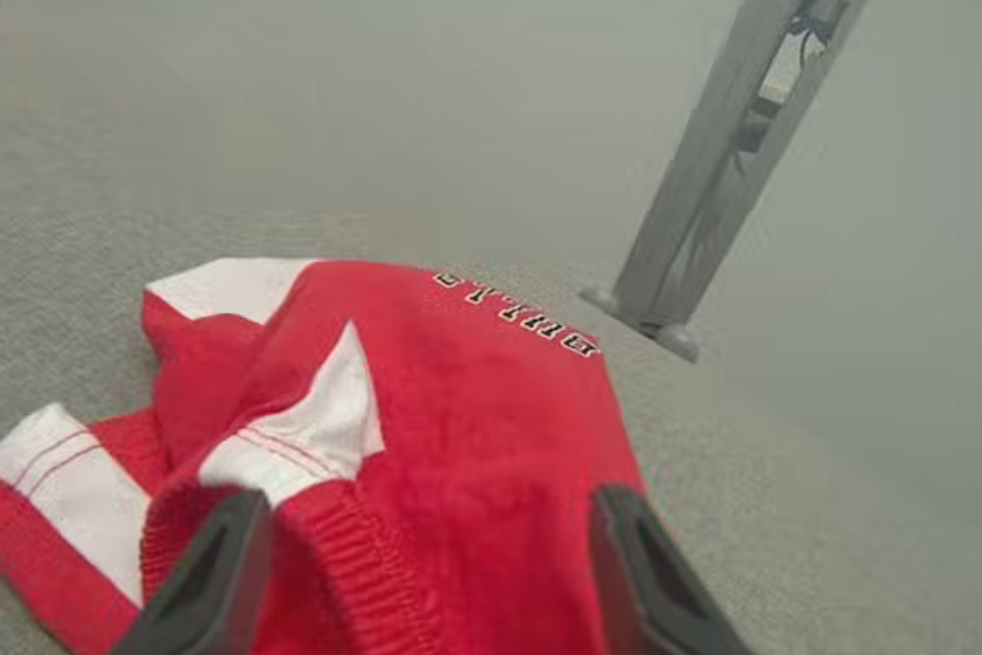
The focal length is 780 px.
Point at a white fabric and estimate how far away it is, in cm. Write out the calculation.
Pixel: (45, 459)
Edges: (59, 534), (120, 467)
Size in pixels = sqrt((120 - 59)^2 + (534 - 467)^2) = 91 px
True size ≈ 1.9 cm
Distance = focal length * true size / size in pixels = 780 * 1.9 / 91 = 16.3 cm
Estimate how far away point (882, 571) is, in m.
0.27
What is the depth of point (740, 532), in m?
0.26
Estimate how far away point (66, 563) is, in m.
0.17
